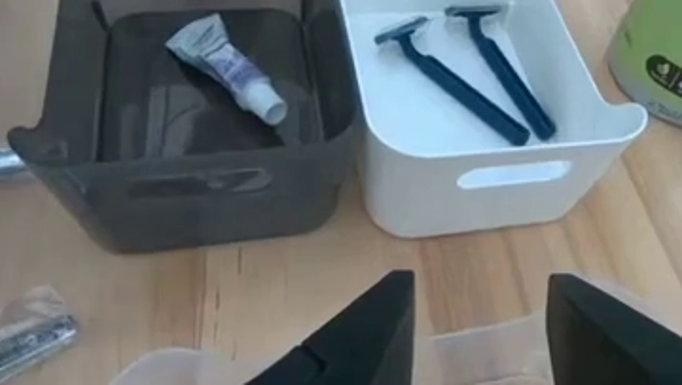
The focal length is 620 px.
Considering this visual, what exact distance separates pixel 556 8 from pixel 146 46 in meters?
0.251

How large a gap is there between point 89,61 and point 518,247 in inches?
10.10

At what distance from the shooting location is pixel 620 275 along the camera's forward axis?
12.52 inches

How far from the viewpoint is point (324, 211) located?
12.27 inches

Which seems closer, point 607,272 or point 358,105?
point 358,105

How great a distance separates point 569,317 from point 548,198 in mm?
229

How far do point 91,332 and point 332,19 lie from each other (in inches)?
7.43

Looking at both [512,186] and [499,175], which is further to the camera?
[499,175]

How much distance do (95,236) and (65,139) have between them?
0.047 meters

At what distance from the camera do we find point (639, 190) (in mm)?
352

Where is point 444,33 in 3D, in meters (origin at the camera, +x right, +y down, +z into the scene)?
(0.071, -0.108, 0.411)

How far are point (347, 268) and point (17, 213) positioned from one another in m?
0.164

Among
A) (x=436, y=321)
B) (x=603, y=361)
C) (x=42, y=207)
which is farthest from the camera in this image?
(x=42, y=207)

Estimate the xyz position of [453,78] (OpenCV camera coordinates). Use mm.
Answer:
(72, -72, 380)

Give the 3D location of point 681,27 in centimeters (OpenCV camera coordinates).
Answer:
(20.3, -9.9, 33.9)

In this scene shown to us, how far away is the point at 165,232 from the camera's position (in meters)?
0.298

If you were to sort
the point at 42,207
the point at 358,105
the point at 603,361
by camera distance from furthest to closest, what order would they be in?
1. the point at 42,207
2. the point at 358,105
3. the point at 603,361

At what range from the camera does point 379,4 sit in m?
0.413

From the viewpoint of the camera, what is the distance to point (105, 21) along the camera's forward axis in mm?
399

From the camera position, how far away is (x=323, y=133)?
0.364m

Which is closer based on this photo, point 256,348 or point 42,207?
point 256,348

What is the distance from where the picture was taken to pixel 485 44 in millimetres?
401

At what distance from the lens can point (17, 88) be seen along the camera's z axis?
14.80 inches
